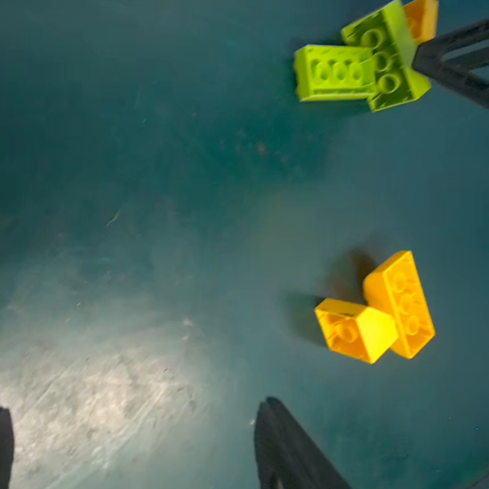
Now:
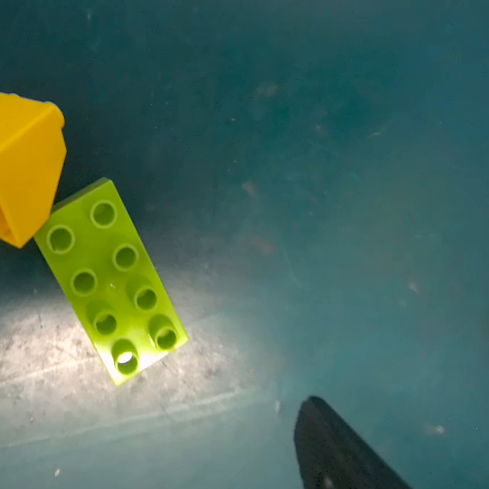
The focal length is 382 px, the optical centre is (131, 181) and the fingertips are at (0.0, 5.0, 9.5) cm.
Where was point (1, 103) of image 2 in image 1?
out of view
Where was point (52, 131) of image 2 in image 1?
out of view
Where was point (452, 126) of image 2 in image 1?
[175, 190]
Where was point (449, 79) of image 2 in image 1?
[159, 158]
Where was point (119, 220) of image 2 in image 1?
out of view
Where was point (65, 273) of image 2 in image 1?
out of view
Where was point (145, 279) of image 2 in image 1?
out of view
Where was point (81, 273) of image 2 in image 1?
out of view
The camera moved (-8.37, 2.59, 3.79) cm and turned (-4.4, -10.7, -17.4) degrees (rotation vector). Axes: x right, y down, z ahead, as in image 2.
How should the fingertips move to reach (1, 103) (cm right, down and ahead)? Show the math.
In image 1: out of view, so can't triangulate
Depth by eye ≈ 11.9 cm
Right of the camera = (x - centre x) * depth / focal length = (1 - 131) * 11.9 / 382 = -4.0 cm
Down from the camera = (y - centre y) * depth / focal length = (103 - 181) * 11.9 / 382 = -2.4 cm
Offset = (right, down, depth) - fingertips = (-4.0, -2.4, 11.9) - (0.0, 5.0, 9.5) = (-4.0, -7.4, 2.4) cm
Between the fingers? no
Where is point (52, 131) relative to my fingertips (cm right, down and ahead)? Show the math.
In image 1: out of view, so can't triangulate
Depth by eye ≈ 11.7 cm
Right of the camera = (x - centre x) * depth / focal length = (52 - 131) * 11.7 / 382 = -2.4 cm
Down from the camera = (y - centre y) * depth / focal length = (131 - 181) * 11.7 / 382 = -1.5 cm
Offset = (right, down, depth) - fingertips = (-2.4, -1.5, 11.7) - (0.0, 5.0, 9.5) = (-2.4, -6.5, 2.2) cm
Between the fingers? no
